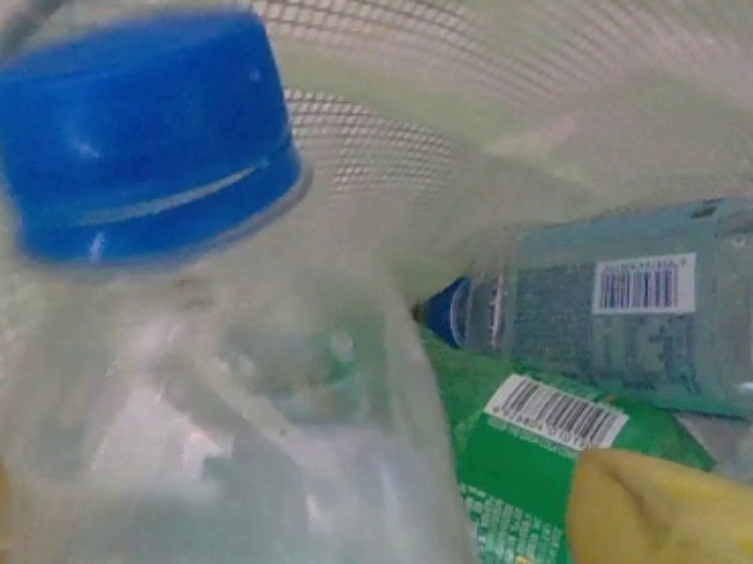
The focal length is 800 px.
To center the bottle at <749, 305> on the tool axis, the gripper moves 4.3 inches to the right and 1.4 inches down.
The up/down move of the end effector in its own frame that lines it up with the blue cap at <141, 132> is 1.6 inches up.
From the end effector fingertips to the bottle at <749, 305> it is 5.7 inches.
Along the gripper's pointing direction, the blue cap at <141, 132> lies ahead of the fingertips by 0.5 inches.
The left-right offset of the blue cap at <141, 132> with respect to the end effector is 0.6 inches to the left.
